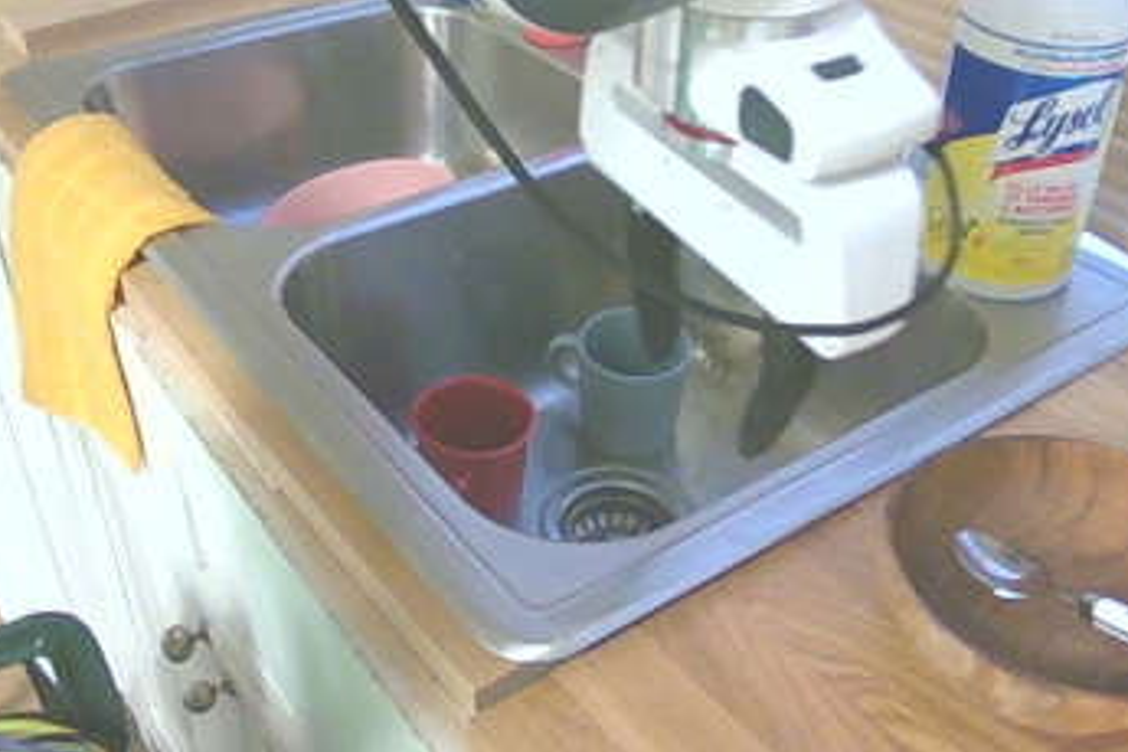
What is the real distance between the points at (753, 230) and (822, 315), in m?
0.05
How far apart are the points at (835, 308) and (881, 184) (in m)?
0.05
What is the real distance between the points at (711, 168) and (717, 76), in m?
0.07
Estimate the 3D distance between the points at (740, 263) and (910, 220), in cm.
8.3
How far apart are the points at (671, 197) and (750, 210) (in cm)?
5.9
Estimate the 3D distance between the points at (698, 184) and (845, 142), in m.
0.11
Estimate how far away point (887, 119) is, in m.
0.46
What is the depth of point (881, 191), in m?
0.47
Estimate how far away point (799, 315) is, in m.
0.51
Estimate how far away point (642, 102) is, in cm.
57.5
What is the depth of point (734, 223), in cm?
53.5
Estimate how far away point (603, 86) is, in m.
0.60
